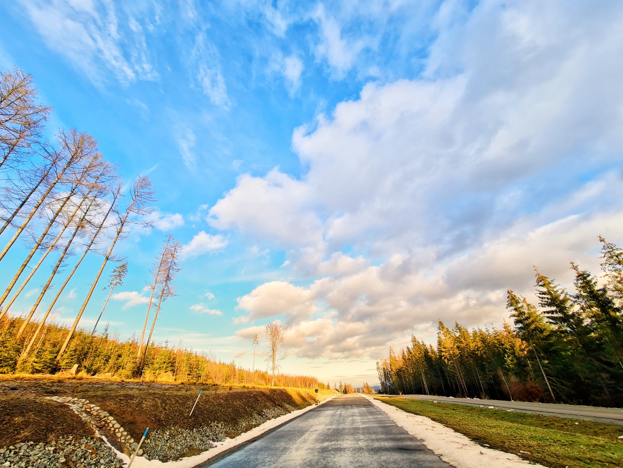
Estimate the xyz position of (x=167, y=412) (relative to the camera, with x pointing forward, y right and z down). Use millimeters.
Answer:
(12734, -7773, 9636)

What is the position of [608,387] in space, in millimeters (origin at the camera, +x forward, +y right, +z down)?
(25672, 32295, 16655)

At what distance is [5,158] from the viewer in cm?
1399

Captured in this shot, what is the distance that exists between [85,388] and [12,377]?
18.2 ft

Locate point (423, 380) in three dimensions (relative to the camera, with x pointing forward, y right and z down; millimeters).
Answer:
(78750, 37492, 48824)

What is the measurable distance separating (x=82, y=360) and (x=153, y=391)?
1928 centimetres

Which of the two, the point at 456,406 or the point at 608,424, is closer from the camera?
the point at 608,424

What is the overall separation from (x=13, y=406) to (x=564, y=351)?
4724 centimetres

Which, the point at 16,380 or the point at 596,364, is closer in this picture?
the point at 16,380

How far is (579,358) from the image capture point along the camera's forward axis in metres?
26.9

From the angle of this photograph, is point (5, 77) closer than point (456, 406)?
Yes

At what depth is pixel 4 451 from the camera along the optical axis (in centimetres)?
642

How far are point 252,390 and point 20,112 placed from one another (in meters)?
34.8

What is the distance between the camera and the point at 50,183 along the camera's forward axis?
63.4 ft

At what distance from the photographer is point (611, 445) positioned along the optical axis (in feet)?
26.8

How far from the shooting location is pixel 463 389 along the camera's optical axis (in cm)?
6278

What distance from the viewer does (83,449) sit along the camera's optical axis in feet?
25.8

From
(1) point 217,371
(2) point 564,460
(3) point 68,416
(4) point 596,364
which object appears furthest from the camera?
(1) point 217,371

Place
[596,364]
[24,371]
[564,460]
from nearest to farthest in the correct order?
[564,460], [24,371], [596,364]

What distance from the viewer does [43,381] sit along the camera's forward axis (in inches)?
557

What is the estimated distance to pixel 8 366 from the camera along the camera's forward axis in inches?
685

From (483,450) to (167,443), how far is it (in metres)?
12.8

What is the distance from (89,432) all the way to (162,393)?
7292mm
